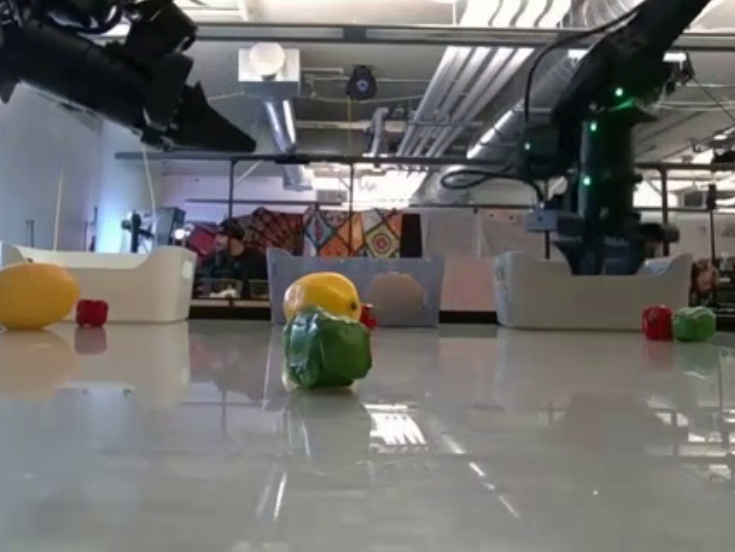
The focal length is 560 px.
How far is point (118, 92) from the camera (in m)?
0.46
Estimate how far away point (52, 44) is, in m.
0.45
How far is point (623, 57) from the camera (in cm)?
58.5
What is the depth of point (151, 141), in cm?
55.1
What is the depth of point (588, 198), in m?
0.61
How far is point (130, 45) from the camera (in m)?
0.47
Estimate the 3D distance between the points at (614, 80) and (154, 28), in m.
0.46
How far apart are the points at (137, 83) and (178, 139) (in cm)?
5.5
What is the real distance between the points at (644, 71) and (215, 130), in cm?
45.5
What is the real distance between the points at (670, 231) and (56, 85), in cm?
63.1
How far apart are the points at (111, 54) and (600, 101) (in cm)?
50.0
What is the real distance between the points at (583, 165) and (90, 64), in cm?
50.3
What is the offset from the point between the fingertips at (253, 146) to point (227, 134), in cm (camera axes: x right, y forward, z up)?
-2.1, -1.9, 0.8
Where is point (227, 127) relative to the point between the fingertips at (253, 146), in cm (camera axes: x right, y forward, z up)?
-2.0, -2.1, 1.4
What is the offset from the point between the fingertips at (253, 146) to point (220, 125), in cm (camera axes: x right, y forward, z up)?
-2.6, -2.4, 1.4
